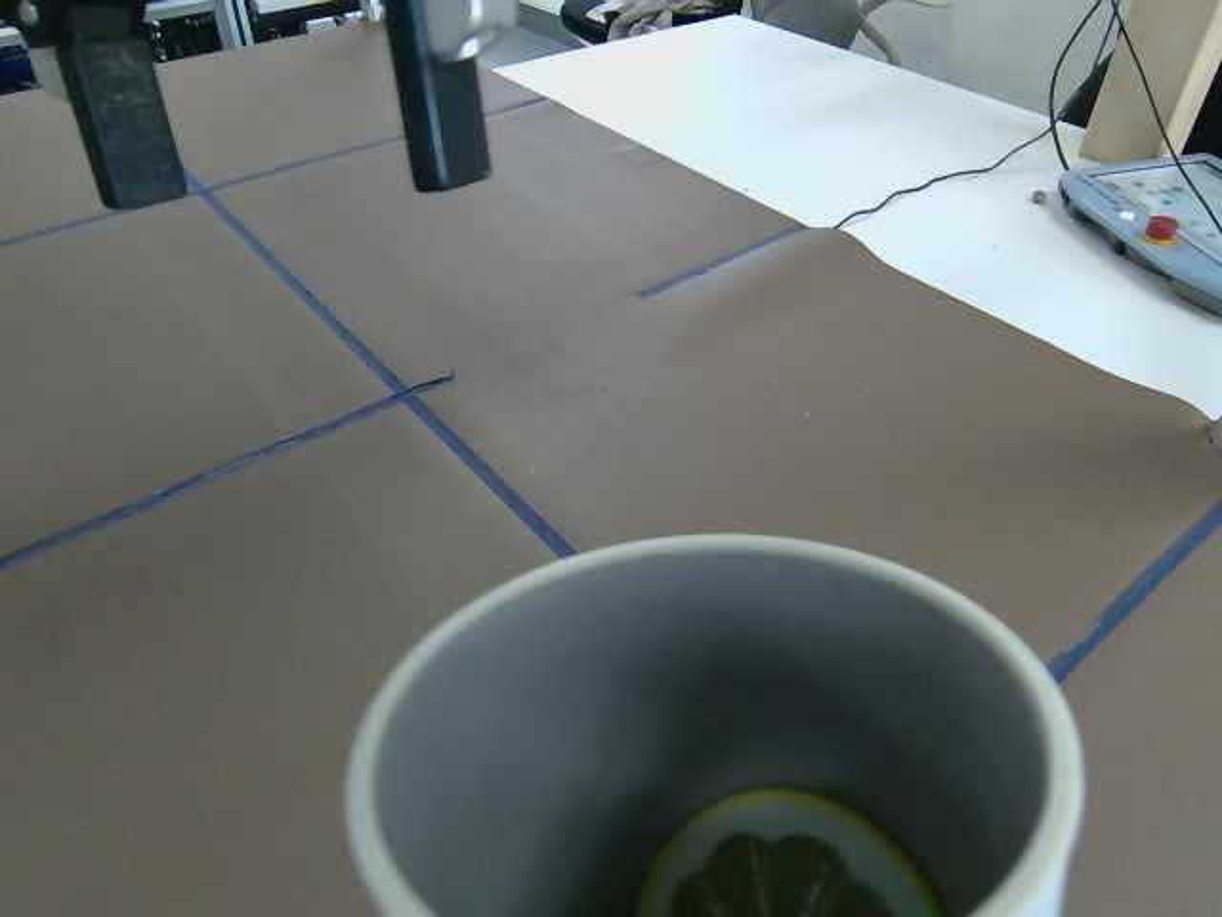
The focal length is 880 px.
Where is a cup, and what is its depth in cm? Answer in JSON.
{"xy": [638, 682], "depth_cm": 13.5}
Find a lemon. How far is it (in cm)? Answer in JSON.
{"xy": [766, 851], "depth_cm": 13.1}
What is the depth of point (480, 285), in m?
0.712
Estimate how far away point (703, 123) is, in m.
1.233
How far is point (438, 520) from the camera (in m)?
0.514
